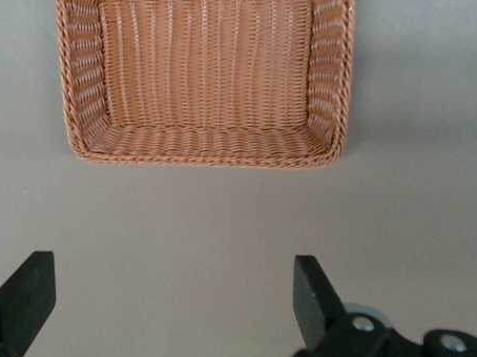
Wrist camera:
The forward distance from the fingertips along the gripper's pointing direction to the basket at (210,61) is 381 millimeters.
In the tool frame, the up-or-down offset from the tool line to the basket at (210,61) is 110 millimeters up.
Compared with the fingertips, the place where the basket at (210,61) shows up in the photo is higher.
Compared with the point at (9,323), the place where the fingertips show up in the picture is higher.
